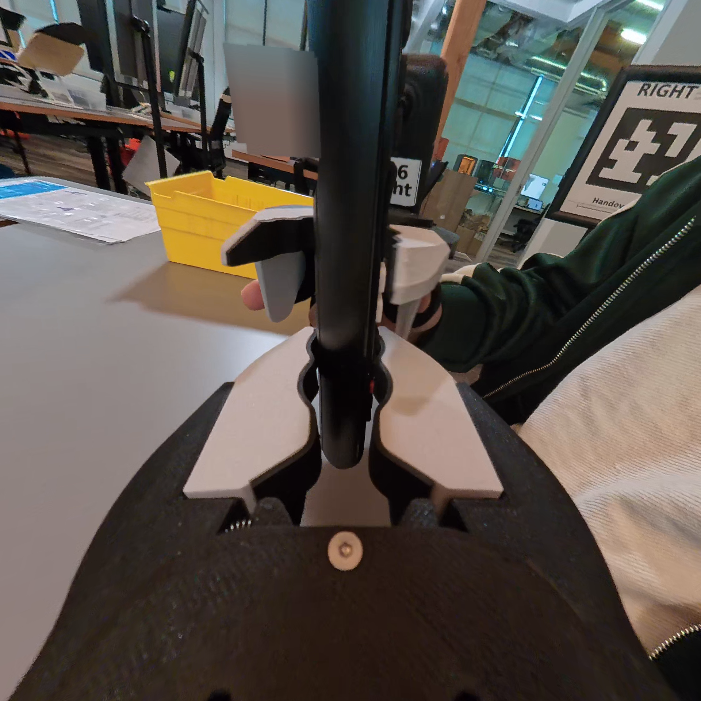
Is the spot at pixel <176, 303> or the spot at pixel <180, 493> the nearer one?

spot at pixel <180, 493>

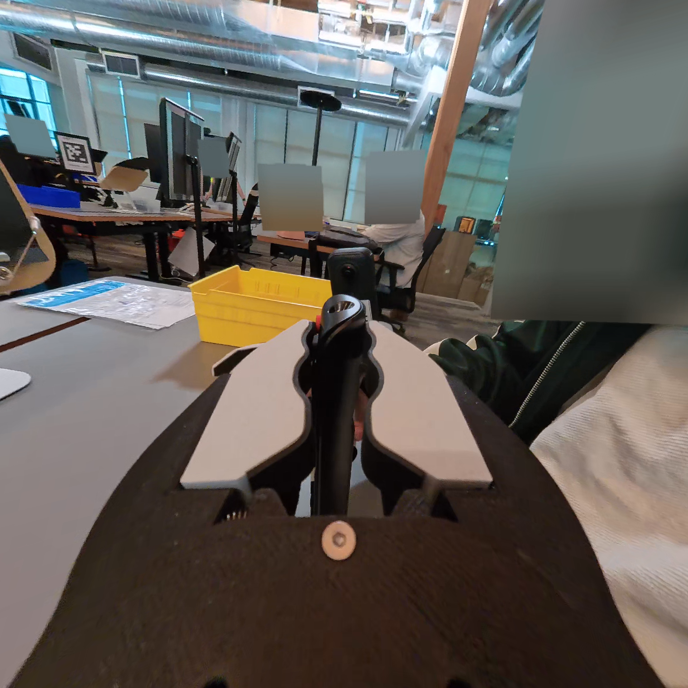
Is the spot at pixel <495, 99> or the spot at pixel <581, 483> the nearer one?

spot at pixel <581, 483>

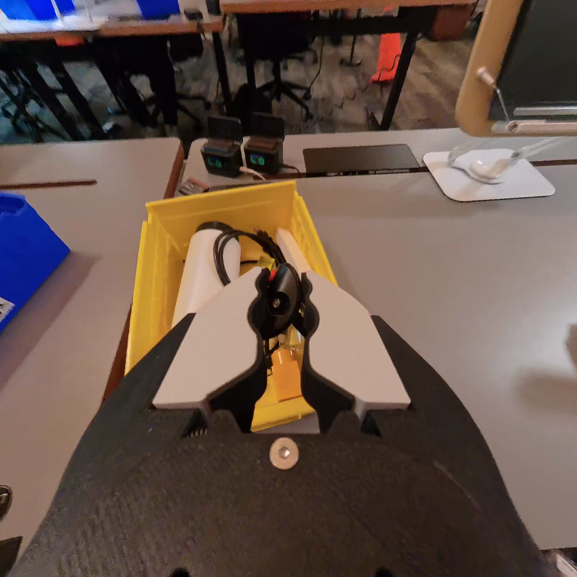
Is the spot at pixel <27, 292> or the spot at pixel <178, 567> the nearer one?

spot at pixel <178, 567>

